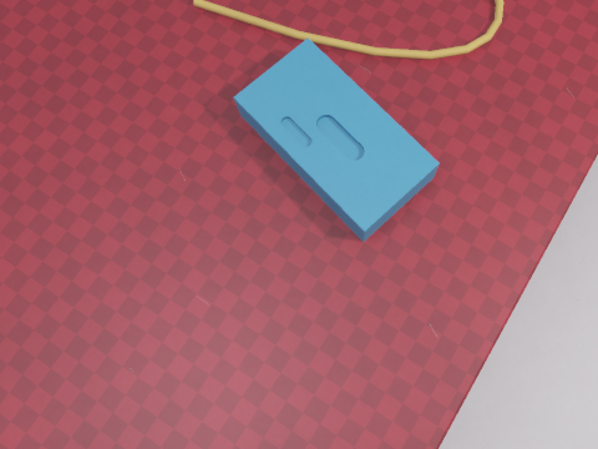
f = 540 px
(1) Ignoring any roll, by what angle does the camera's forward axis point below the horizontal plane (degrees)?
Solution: 73
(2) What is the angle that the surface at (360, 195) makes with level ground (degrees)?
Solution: 0
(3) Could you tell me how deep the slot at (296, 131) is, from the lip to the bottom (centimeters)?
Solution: 0.3
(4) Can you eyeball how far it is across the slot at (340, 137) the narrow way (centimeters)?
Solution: 1.4
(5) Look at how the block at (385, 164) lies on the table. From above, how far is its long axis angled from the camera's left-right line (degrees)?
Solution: 48
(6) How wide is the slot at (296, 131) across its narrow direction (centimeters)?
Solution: 0.8
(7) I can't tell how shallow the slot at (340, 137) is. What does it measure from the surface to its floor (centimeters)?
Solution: 0.4
